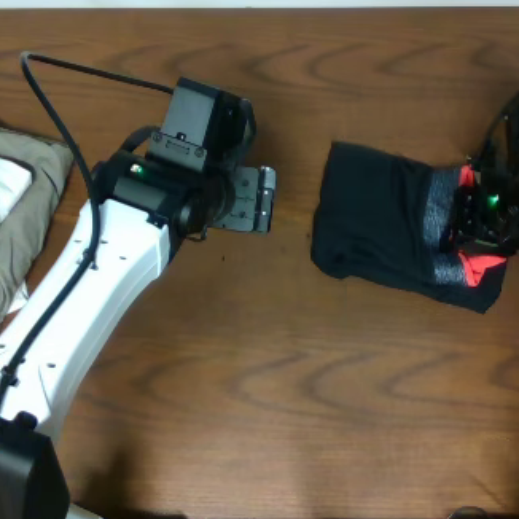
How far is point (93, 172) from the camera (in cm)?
56.1
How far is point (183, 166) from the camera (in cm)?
59.4
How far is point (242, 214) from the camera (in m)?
0.714
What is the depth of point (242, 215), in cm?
71.5
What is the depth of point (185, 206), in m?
0.549
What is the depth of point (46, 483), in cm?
43.8
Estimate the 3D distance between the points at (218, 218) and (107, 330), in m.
0.239
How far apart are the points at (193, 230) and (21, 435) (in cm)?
22.2
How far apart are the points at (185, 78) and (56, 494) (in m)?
0.328
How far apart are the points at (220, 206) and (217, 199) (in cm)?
1.7
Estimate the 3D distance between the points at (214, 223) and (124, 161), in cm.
18.2
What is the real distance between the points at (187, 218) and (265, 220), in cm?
19.0
